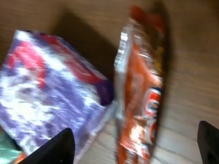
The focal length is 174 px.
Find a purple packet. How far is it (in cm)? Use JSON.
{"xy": [47, 96], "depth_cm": 17.1}
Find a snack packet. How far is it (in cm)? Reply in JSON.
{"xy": [140, 103], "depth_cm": 16.4}
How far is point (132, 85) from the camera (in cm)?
16.6
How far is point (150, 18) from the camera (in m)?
0.170
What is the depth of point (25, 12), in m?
0.248
